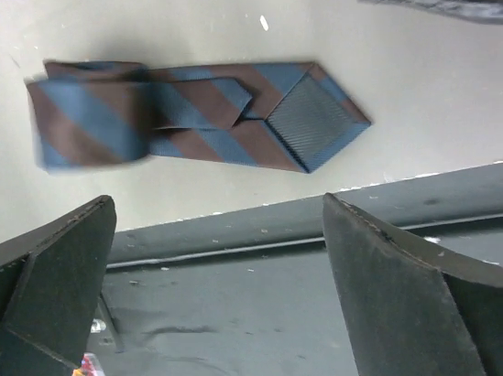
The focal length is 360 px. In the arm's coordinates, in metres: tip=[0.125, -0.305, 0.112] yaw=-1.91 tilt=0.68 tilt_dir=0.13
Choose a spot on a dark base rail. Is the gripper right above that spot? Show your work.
Dark base rail: at (283, 239)
Where the gripper would land: (268, 147)
Error right in the picture: about 0.010 m
Error up in the picture: about -0.074 m
Picture right, in the arm's axes = (cos(yaw), sin(yaw)) = (cos(-1.91), sin(-1.91)) = (-0.333, -0.943)
Picture up, in the arm's axes = (-sin(yaw), cos(yaw)) = (0.943, -0.333)
Move = error right * picture right + error up * picture up = 0.010 * (-0.333, -0.943) + (-0.074) * (0.943, -0.333) = (-0.073, 0.015) m
Goal = tip + move = (0.125, -0.305) + (-0.073, 0.015) = (0.052, -0.290) m
Distance to move = sqrt((-0.073)^2 + 0.015^2) = 0.075 m
Lined up (within 0.02 m)? 0.075 >= 0.02, so no
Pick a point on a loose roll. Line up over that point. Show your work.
Loose roll: at (90, 124)
Where the gripper would land: (268, 147)
Error right in the picture: about -0.095 m
Error up in the picture: about 0.020 m
Picture right, in the arm's axes = (cos(yaw), sin(yaw)) = (cos(-1.91), sin(-1.91)) = (-0.333, -0.943)
Picture up, in the arm's axes = (-sin(yaw), cos(yaw)) = (0.943, -0.333)
Move = error right * picture right + error up * picture up = -0.095 * (-0.333, -0.943) + 0.020 * (0.943, -0.333) = (0.050, 0.083) m
Goal = tip + move = (0.125, -0.305) + (0.050, 0.083) = (0.175, -0.222) m
Distance to move = sqrt(0.050^2 + 0.083^2) = 0.097 m
Lined up to begin with (within 0.02 m)? 0.097 >= 0.02, so no
